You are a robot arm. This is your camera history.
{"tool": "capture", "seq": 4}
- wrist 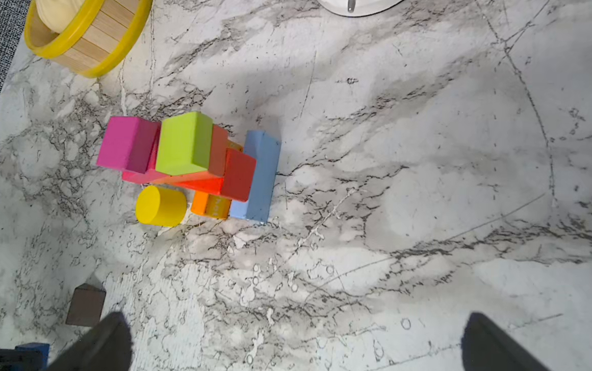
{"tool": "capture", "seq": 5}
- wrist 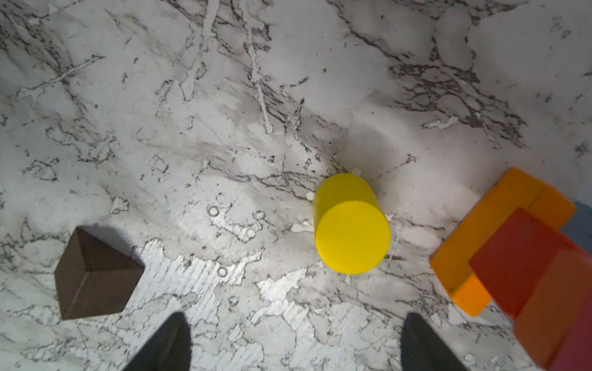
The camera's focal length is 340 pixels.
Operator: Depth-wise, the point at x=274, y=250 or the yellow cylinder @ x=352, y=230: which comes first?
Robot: The yellow cylinder @ x=352, y=230.
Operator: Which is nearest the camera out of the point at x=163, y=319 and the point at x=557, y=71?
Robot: The point at x=557, y=71.
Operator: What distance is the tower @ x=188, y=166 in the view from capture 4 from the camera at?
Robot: 7.7 inches.
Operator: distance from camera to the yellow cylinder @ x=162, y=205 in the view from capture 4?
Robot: 11.2 inches.
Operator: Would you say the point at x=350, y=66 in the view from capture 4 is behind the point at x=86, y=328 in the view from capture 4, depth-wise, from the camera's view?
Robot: No.
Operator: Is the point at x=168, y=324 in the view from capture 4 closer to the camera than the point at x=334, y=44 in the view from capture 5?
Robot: No.
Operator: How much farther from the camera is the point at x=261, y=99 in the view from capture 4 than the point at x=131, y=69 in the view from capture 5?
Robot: 5.6 inches.
